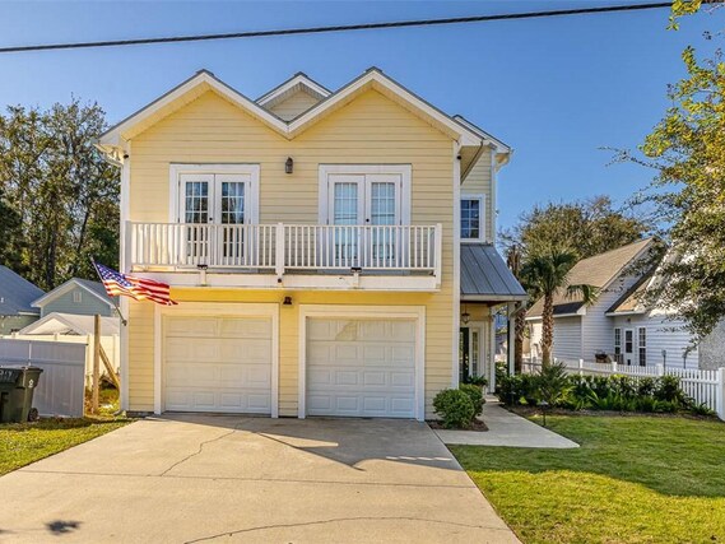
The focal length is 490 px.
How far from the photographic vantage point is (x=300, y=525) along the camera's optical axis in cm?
480

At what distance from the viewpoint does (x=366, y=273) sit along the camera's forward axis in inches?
398

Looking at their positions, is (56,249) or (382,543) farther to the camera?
(56,249)

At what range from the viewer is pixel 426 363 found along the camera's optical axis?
10281 mm

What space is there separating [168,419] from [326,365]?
3338 millimetres

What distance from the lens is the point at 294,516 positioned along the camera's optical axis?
502cm

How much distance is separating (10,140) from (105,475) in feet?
114

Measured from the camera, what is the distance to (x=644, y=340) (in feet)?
61.6

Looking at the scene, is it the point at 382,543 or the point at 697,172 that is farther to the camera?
the point at 697,172

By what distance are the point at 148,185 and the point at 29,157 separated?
2860cm

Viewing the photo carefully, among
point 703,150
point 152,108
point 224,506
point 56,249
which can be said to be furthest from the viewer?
point 56,249

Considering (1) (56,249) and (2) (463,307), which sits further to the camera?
(1) (56,249)

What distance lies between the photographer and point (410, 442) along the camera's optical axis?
325 inches

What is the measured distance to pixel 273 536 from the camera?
4.53 metres

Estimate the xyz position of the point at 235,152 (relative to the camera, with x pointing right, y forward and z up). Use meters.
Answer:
(-2.75, 10.67, 2.59)

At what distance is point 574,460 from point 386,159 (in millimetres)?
6687

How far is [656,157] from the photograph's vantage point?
8.79 metres

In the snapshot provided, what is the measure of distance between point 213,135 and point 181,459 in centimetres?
674

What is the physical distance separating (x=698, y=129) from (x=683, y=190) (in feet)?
5.05

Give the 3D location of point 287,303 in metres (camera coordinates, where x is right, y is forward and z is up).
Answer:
(-1.58, 10.39, -0.67)

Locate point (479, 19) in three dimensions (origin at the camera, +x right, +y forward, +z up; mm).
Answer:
(1787, 7492, 3844)

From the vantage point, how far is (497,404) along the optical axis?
13226 millimetres

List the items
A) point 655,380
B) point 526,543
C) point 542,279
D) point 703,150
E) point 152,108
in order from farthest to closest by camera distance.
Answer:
point 542,279 > point 655,380 > point 152,108 > point 703,150 > point 526,543
